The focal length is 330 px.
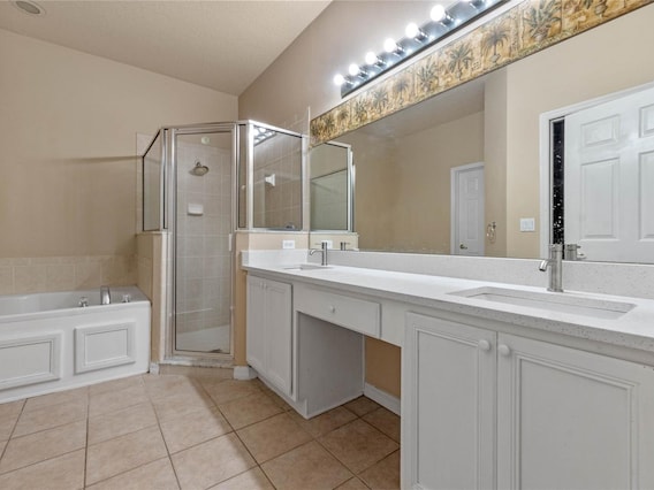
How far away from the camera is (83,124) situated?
10.1 ft

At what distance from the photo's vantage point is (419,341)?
3.60ft

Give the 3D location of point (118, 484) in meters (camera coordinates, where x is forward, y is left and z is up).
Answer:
(1.36, 0.85, -0.98)

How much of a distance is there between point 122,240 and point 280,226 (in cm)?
177

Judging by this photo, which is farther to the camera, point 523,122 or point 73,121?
point 73,121

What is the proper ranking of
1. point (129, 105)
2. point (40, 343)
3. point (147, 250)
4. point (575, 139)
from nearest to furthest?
point (575, 139) → point (40, 343) → point (147, 250) → point (129, 105)

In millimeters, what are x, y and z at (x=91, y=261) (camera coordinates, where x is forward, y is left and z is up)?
(3135, 2201, -156)

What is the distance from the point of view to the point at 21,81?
2.82m

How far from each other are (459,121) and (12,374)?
2.98 metres

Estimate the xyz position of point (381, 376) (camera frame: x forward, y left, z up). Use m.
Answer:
(2.01, -0.33, -0.80)

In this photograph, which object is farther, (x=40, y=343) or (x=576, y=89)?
(x=40, y=343)

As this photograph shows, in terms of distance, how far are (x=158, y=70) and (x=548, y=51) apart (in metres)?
3.44

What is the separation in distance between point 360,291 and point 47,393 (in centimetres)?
224

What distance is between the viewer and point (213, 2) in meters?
2.43

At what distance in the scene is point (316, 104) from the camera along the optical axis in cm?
257

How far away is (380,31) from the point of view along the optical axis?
6.59 ft

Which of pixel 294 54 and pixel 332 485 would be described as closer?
pixel 332 485

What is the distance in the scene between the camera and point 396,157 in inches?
75.9

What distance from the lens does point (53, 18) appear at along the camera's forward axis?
261 cm

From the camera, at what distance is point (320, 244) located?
2.53 m

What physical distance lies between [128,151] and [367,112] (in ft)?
8.20

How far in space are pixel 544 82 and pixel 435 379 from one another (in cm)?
121

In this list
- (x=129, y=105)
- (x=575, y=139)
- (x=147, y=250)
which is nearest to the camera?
(x=575, y=139)
